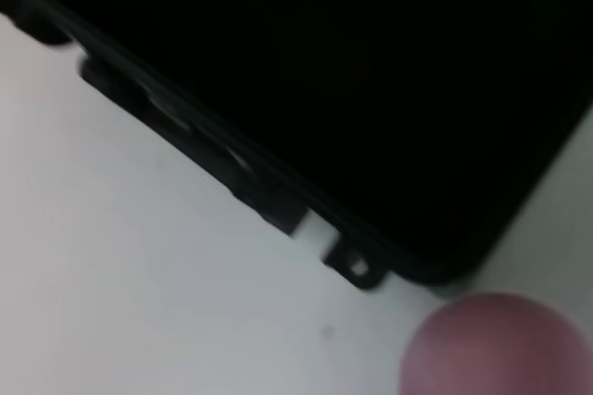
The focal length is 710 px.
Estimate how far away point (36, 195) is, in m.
0.379
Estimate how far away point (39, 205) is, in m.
0.377
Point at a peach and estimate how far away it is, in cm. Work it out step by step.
Pixel: (499, 350)
Edge pixels: (409, 345), (588, 345)
Size in the image = 588 - 409 = 179 px
Actual size ≈ 6.8 cm
Depth = focal length * actual size / size in the image = 710 * 6.8 / 179 = 27.0 cm
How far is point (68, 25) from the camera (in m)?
0.282
